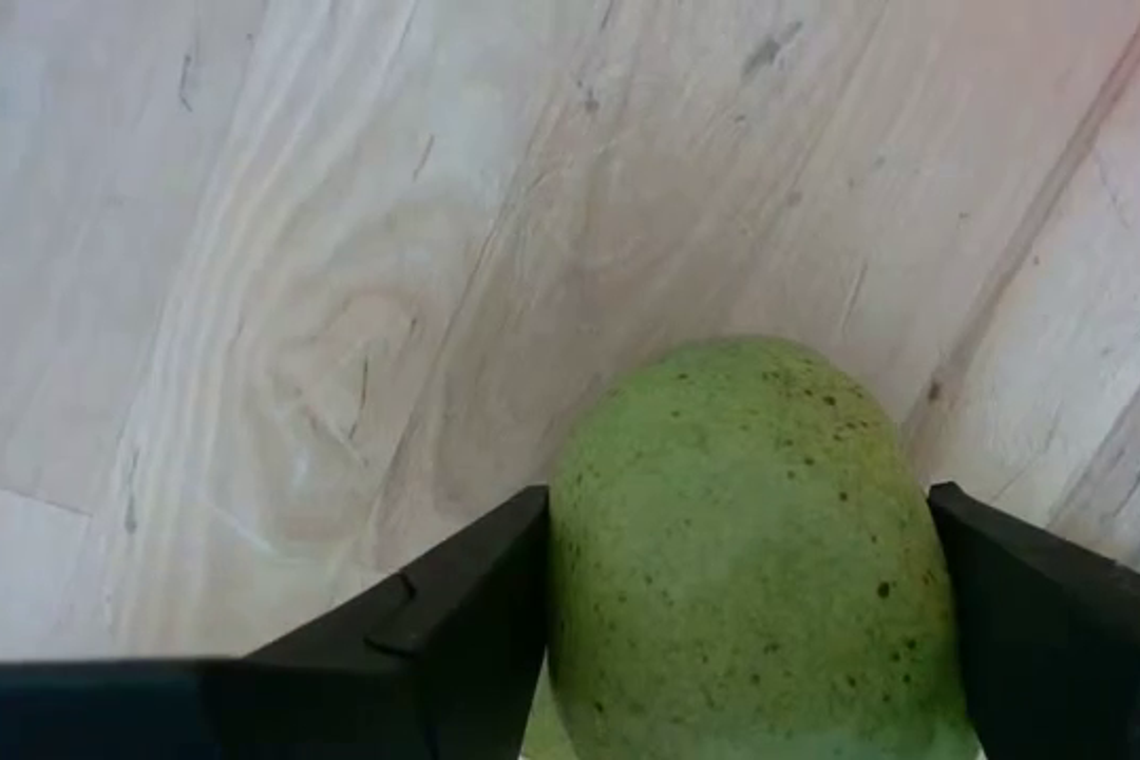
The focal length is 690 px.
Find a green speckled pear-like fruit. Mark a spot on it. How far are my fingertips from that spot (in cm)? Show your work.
Where the fingertips would meet: pixel (729, 505), depth ≈ 11.0 cm
Green speckled pear-like fruit: pixel (748, 554), depth ≈ 8.1 cm
Forward = object depth - fingertip depth = 8.1 - 11.0 = -2.9 cm
Right of the fingertips ≈ 0.0 cm
Down from the fingertips ≈ 0.1 cm
Straight-line distance = √(forward² + right² + down²) = √((-2.9)² + 0.0² + 0.1²) = 2.9 cm
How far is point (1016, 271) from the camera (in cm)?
13.3
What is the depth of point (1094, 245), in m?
0.13
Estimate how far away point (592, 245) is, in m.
0.12
